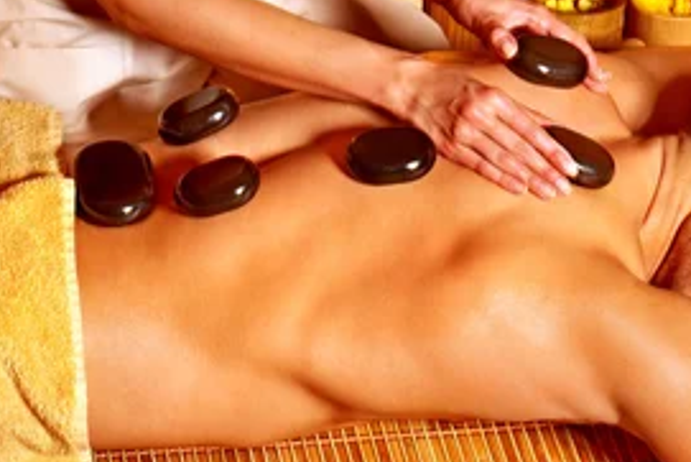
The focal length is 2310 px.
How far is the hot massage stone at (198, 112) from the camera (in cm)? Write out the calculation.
Endpoints: (158, 134), (236, 98)
Actual size ≈ 11.0 cm
Apparent size = √((236 - 158)² + (134 - 98)²) = 86 px
Depth = focal length · actual size / apparent size = 2310 · 11.0 / 86 = 295.5 cm
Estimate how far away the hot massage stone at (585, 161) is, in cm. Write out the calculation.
Endpoints: (563, 127), (592, 190)
Actual size ≈ 8.6 cm
Apparent size = √((592 - 563)² + (190 - 127)²) = 69 px
Depth = focal length · actual size / apparent size = 2310 · 8.6 / 69 = 287.9 cm
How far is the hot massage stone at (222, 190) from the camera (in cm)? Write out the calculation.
Endpoints: (174, 200), (260, 172)
Actual size ≈ 11.1 cm
Apparent size = √((260 - 174)² + (200 - 172)²) = 90 px
Depth = focal length · actual size / apparent size = 2310 · 11.1 / 90 = 284.9 cm
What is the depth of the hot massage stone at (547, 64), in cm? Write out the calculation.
Endpoints: (513, 55), (587, 73)
Actual size ≈ 10.0 cm
Apparent size = √((587 - 513)² + (73 - 55)²) = 76 px
Depth = focal length · actual size / apparent size = 2310 · 10.0 / 76 = 303.9 cm
